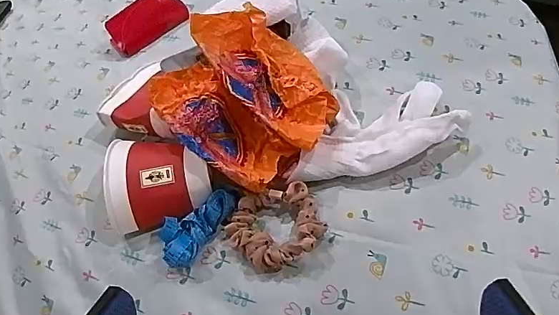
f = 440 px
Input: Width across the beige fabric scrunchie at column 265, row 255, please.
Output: The beige fabric scrunchie at column 265, row 255 is approximately 70mm in width.
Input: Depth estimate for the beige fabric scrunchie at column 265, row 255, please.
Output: Seen from the camera, the beige fabric scrunchie at column 265, row 255 lies at a depth of 312mm.
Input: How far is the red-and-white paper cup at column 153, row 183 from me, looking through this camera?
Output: The red-and-white paper cup at column 153, row 183 sits 330mm from the camera.
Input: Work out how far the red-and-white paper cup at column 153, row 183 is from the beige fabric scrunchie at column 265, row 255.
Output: From the red-and-white paper cup at column 153, row 183 to the beige fabric scrunchie at column 265, row 255 it is 104mm.
